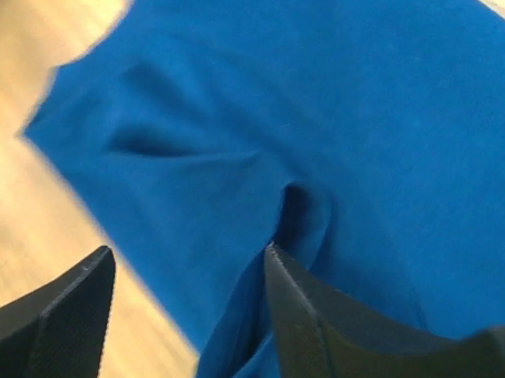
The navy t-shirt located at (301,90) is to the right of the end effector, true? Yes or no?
yes
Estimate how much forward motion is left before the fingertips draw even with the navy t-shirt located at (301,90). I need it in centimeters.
8.0 cm
